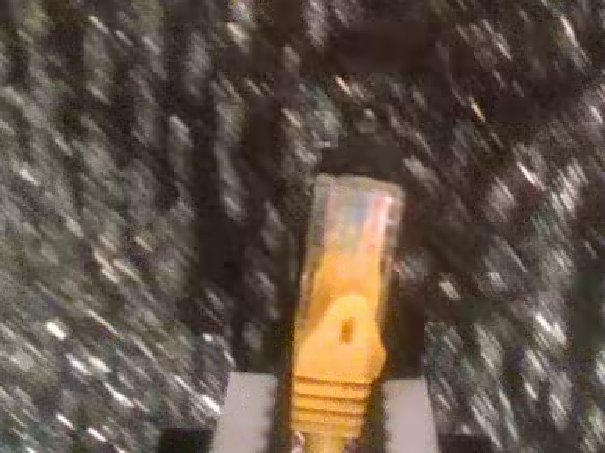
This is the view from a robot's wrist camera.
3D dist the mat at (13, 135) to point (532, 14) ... 2.9 inches
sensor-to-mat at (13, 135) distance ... 5.3 inches
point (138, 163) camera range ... 5.4 inches
